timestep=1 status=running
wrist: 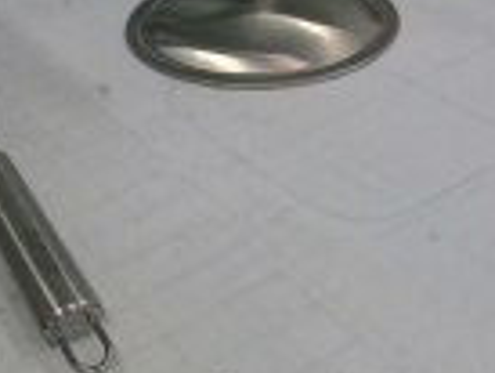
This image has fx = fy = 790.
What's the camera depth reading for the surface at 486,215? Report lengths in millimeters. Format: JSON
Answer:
{"value_mm": 301}
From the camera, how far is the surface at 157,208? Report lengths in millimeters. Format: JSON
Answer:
{"value_mm": 307}
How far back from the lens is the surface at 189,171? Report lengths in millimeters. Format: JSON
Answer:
{"value_mm": 328}
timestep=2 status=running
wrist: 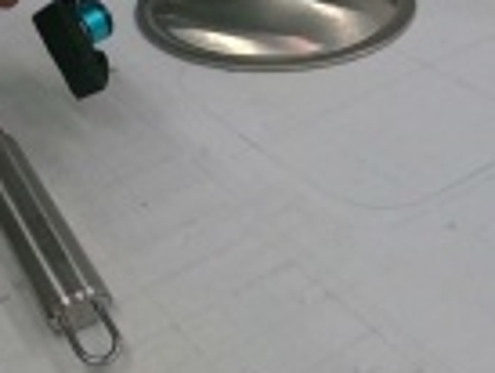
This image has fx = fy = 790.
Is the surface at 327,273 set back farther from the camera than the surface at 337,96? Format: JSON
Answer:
{"value": false}
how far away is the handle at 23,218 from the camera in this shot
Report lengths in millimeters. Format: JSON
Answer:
{"value_mm": 271}
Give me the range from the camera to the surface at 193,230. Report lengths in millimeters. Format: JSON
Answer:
{"value_mm": 285}
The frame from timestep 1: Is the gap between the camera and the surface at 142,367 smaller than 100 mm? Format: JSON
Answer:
{"value": false}
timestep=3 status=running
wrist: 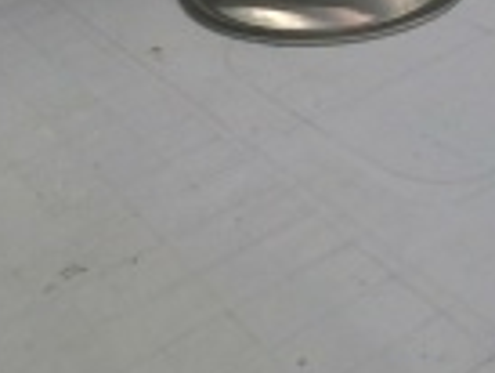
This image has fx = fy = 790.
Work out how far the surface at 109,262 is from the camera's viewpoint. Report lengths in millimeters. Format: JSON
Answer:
{"value_mm": 257}
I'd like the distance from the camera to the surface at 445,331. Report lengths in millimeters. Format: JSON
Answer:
{"value_mm": 225}
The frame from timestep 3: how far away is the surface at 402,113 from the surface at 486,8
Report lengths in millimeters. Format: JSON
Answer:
{"value_mm": 92}
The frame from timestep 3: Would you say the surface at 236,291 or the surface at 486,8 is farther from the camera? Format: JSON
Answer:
{"value": "surface at 486,8"}
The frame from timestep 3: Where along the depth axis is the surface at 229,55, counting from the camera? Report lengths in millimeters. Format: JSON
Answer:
{"value_mm": 358}
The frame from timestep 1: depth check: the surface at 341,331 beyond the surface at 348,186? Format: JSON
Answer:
{"value": false}
